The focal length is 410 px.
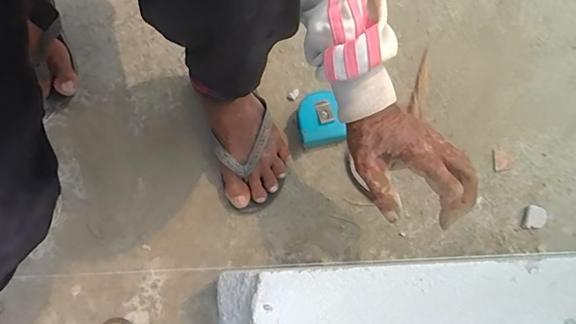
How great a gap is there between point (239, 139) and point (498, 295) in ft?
1.163

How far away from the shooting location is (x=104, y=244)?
58.2cm

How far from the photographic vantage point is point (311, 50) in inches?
16.21

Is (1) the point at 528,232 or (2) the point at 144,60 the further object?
(2) the point at 144,60

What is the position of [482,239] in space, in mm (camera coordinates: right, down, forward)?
(285, 113, 594)

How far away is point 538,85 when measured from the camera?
648 millimetres

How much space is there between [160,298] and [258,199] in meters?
0.195

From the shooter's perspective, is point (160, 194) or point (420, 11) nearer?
point (160, 194)

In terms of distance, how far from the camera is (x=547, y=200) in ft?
1.998

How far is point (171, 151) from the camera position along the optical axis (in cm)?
61.8

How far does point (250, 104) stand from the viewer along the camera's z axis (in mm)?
581

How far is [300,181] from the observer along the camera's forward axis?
60.8cm

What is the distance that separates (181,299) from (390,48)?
0.431 meters

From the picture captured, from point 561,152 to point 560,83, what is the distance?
11.6 cm

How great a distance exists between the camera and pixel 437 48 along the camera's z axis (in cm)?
66.1

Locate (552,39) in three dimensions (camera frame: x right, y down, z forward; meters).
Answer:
(0.435, -0.202, 0.671)

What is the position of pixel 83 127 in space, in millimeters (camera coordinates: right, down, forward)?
(-316, -53, 626)

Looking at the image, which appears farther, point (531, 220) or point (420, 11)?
point (420, 11)

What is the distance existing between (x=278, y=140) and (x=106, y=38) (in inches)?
13.29

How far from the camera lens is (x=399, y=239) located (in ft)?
1.932

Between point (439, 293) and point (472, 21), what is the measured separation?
487 mm
